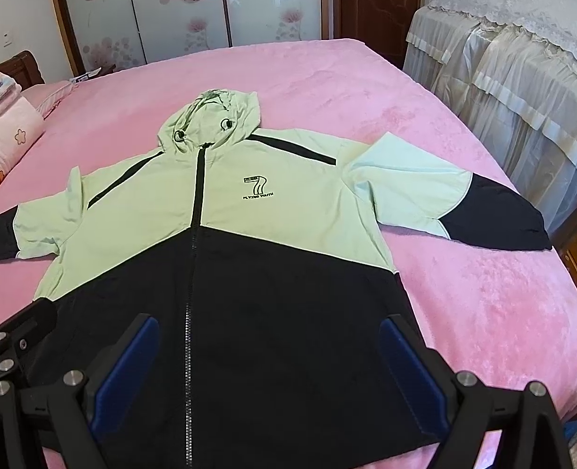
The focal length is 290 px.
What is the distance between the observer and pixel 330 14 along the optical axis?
5.982ft

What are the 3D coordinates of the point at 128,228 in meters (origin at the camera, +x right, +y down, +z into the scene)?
(-0.265, -0.010, 0.429)

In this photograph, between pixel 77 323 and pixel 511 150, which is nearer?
pixel 77 323

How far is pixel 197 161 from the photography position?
538 millimetres

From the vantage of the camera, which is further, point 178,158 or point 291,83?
point 291,83

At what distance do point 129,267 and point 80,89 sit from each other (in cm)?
154.8

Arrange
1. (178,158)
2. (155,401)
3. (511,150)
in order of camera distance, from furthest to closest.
(511,150) > (178,158) > (155,401)

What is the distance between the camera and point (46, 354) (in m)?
0.275

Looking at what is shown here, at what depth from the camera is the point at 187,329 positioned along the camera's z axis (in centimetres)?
31.5

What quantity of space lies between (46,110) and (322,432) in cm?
170.6

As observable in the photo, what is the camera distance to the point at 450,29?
1.092m

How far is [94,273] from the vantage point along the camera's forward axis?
370 millimetres

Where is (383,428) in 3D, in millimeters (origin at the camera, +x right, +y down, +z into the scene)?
(100, 197, 237)

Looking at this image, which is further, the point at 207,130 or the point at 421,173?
the point at 207,130

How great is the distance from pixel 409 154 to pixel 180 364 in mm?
506

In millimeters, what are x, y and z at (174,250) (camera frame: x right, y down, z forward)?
(-163, 24, 395)

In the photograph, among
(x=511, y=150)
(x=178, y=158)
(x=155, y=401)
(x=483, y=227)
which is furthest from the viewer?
(x=511, y=150)

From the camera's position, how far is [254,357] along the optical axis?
29.5 cm

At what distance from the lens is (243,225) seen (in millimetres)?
425

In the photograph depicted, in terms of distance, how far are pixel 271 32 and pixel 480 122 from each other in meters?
1.612

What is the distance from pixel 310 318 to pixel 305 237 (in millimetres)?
122

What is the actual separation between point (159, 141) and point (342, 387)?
643 mm

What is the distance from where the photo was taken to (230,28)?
5.716 feet
